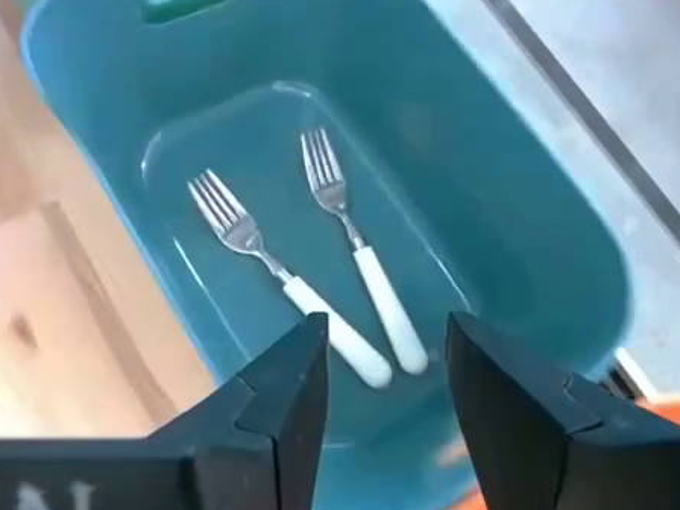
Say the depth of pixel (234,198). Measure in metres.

That's 0.322 m.

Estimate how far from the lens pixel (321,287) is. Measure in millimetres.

Close to 318 mm.

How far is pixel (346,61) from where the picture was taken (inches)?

Somewhere near 13.0 in.

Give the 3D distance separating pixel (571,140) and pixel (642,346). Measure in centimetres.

Approximately 64.1 cm.

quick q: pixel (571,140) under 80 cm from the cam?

no

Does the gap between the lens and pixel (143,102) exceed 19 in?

no

